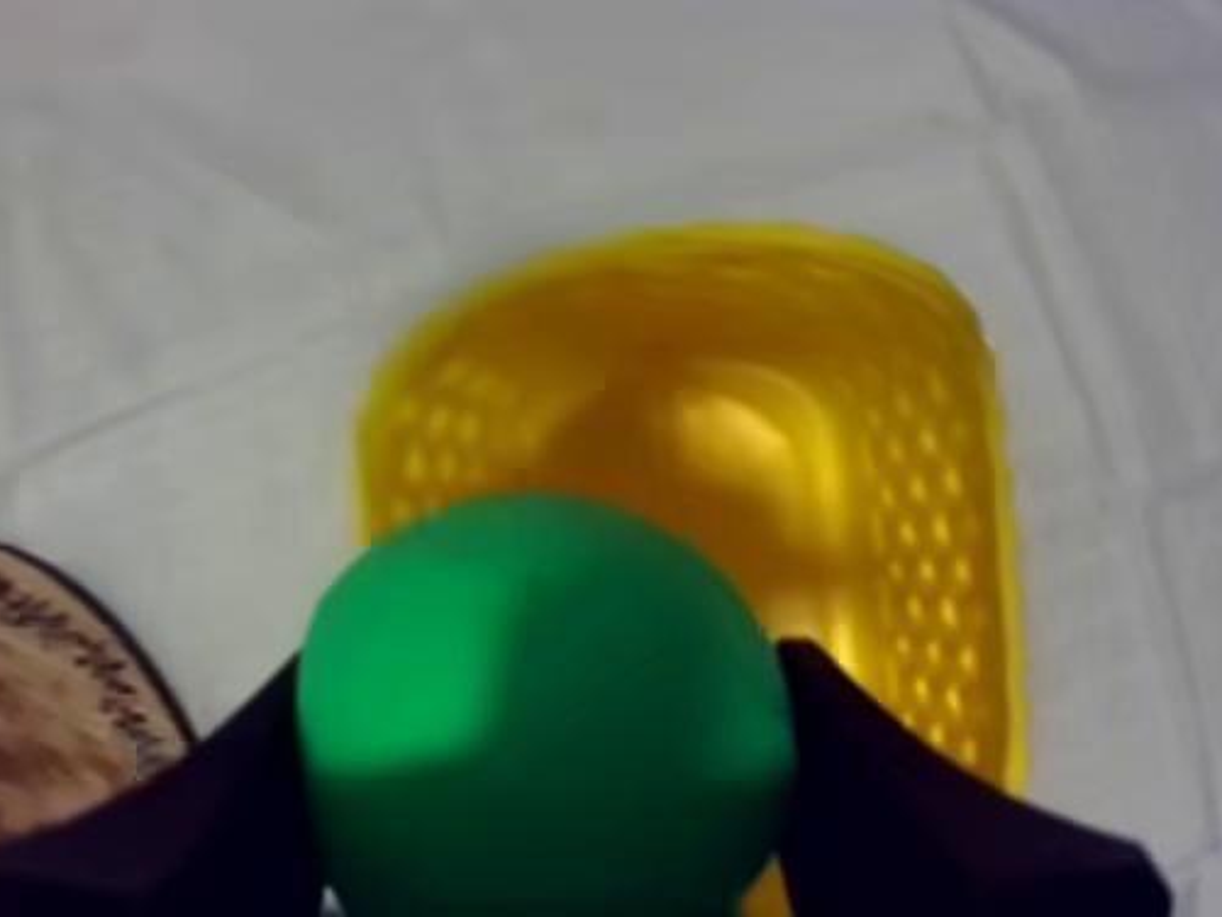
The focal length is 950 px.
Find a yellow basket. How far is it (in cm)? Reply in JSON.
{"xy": [715, 374], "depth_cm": 34.0}
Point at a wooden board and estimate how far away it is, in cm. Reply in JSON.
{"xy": [57, 727], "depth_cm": 36.6}
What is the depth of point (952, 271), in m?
0.339
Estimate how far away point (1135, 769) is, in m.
0.321
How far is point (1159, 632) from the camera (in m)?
0.323
